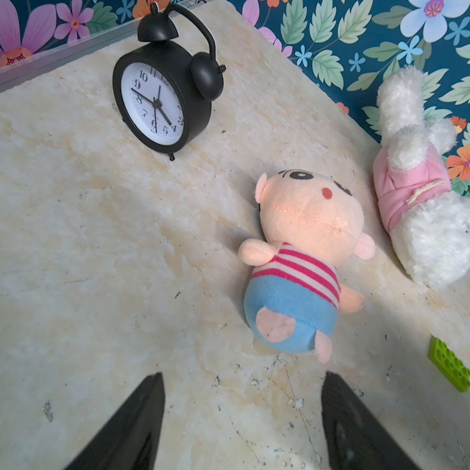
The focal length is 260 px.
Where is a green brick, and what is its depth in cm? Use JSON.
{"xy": [450, 365], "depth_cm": 34.9}
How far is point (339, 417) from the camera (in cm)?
7.8
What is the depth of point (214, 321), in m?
0.244
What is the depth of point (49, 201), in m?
0.223
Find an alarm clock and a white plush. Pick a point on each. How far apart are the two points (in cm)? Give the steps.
Alarm clock: at (166, 82), depth ≈ 23.2 cm
White plush: at (439, 230), depth ≈ 32.6 cm
Difference across the image ≈ 33.2 cm
Depth difference = 32.6 - 23.2 = 9.4 cm
Total distance = √(difference across the image² + depth difference²) = √(33.2² + 9.4²) = 34.5 cm
